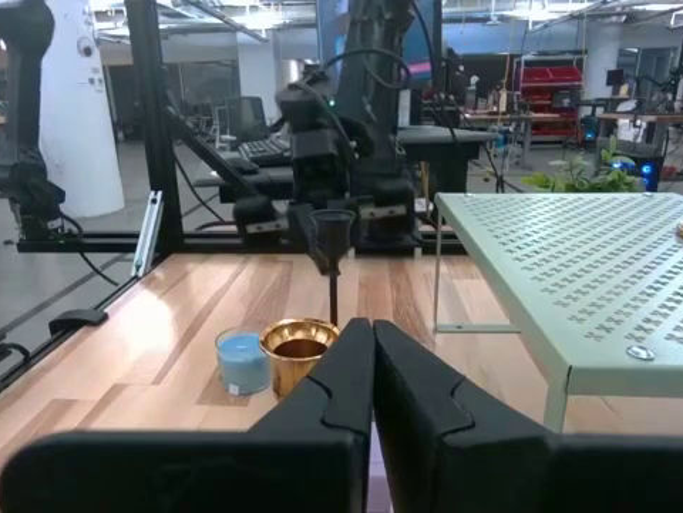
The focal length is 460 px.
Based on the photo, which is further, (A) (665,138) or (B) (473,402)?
(A) (665,138)

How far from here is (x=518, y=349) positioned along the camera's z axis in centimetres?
46.8

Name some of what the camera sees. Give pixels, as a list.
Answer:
- gold holder [298, 342]

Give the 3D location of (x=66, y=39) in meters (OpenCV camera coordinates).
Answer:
(-1.893, -1.491, 3.099)

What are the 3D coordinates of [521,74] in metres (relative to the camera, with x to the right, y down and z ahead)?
(1.518, -1.534, 3.929)

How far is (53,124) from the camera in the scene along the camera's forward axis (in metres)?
3.163

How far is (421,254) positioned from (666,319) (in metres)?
0.551

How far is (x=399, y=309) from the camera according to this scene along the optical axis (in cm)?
56.0

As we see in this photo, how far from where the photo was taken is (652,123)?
3.727 meters

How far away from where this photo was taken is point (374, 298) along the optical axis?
1.943 feet

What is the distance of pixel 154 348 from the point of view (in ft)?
1.561

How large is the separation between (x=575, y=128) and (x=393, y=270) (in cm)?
394.1

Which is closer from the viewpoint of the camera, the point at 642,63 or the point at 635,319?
the point at 635,319

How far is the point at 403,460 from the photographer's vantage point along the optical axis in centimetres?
7.4

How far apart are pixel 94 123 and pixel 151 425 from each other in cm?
348.5

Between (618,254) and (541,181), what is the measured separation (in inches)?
16.42

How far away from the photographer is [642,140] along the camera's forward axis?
375.3 centimetres

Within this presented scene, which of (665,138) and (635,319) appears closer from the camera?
(635,319)
